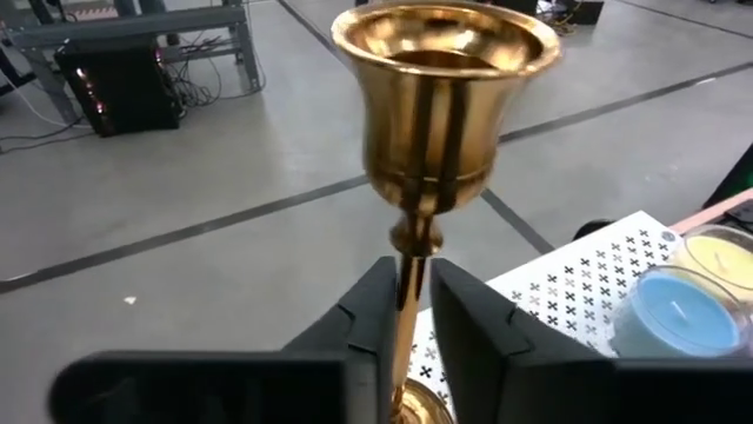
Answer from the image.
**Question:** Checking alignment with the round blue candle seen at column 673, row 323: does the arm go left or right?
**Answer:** right

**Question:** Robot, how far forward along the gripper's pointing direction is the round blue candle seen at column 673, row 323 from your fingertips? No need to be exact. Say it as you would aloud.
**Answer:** seven centimetres

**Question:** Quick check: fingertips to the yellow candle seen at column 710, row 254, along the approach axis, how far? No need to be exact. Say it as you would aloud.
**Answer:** eleven centimetres

